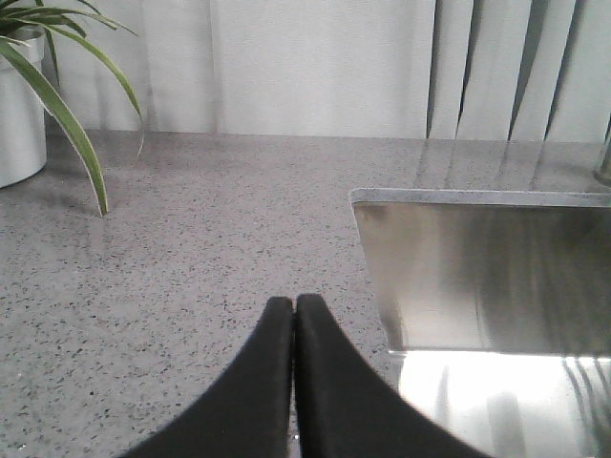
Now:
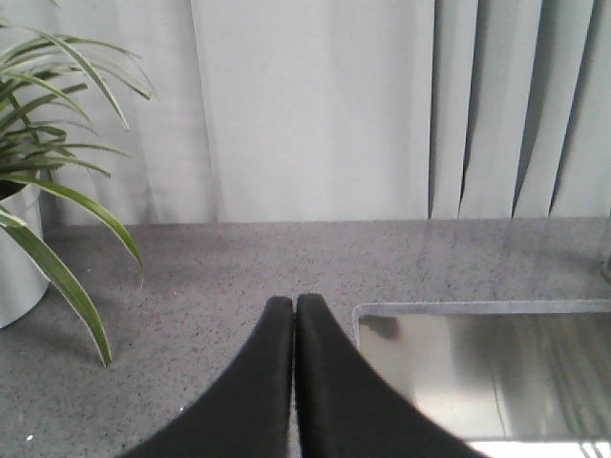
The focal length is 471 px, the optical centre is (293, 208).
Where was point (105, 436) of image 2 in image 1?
[99, 259]
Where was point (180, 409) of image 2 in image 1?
[175, 246]
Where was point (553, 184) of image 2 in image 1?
[550, 104]
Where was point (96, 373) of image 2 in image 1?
[92, 220]
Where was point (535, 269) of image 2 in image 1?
[529, 172]
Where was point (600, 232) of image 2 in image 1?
[594, 151]
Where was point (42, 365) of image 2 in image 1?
[37, 213]
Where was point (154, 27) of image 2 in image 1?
out of view
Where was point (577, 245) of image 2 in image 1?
[571, 158]
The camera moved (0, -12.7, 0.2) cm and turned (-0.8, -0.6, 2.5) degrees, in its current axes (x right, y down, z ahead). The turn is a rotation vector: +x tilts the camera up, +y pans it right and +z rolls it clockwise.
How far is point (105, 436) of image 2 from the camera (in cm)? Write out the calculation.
Match in image 1: (99, 259)
Lens distortion: small
Corrected for the turn = (99, 259) rotated by (0.8, 0.6, -2.5) degrees = (107, 260)
Disparity in y = 260 − 436 = -176 px
Pixels from centre = 260 − 208 = 52 px
Depth = (focal length × move down − pixels from centre × move ahead) ÷ disparity = (471 × (-12.7) − 52 × 0.2) ÷ (-176) = (-5981.7 − 10.4) ÷ (-176) = -5992.1 ÷ (-176) = 34.0 cm
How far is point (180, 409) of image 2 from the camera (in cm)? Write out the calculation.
Match in image 1: (175, 246)
Lens distortion: small
Corrected for the turn = (175, 246) rotated by (0.8, 0.6, -2.5) degrees = (182, 244)
Disparity in y = 244 − 409 = -165 px
Pixels from centre = 244 − 208 = 36 px
Depth = (focal length × move down − pixels from centre × move ahead) ÷ disparity = (471 × (-12.7) − 36 × 0.2) ÷ (-165) = (-5981.7 − 7.2) ÷ (-165) = -5988.9 ÷ (-165) = 36.3 cm
